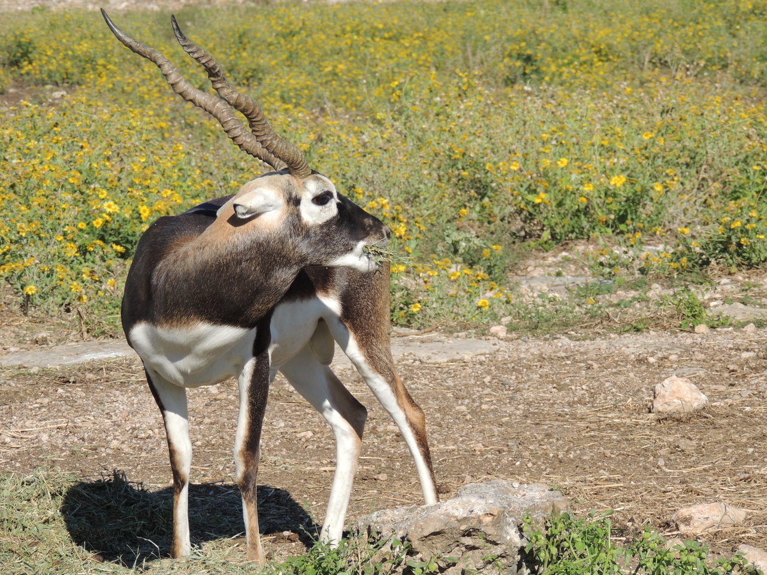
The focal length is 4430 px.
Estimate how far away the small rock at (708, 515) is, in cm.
956.9
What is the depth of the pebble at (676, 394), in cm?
1165.1
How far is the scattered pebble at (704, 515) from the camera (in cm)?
956.9
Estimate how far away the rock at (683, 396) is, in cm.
1165.1
